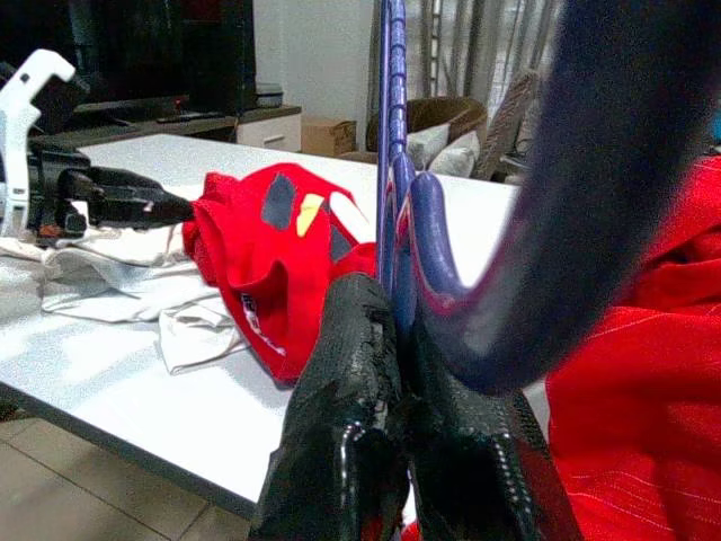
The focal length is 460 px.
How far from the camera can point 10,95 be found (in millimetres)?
276

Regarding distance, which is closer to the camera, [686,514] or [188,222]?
[686,514]

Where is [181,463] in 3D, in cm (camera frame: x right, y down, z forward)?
(-9.3, 10.2, 23.5)

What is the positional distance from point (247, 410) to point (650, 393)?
20.1 centimetres

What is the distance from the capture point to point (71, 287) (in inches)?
14.34

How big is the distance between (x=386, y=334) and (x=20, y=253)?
456 millimetres

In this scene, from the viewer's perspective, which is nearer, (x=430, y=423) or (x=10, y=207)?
(x=430, y=423)

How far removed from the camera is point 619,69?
0.119 feet

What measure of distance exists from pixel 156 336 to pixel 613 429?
11.10 inches

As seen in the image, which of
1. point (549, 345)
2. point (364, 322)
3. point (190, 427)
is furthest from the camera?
point (190, 427)

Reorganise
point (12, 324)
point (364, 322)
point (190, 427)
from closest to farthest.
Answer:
point (364, 322) → point (190, 427) → point (12, 324)

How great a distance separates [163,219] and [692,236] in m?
0.35

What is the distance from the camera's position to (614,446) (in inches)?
7.68

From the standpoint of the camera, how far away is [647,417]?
0.18 metres

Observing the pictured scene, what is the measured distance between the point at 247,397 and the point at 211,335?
6.5cm

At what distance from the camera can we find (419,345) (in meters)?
0.07

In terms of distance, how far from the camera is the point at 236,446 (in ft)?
0.79

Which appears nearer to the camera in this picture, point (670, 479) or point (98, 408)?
point (670, 479)

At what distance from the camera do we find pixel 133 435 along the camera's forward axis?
0.25m

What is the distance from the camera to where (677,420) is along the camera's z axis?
0.17m

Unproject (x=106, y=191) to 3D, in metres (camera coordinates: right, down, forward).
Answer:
(-0.181, -0.054, 0.321)

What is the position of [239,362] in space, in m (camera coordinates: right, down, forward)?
(-0.079, 0.062, 0.296)

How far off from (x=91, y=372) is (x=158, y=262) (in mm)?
121
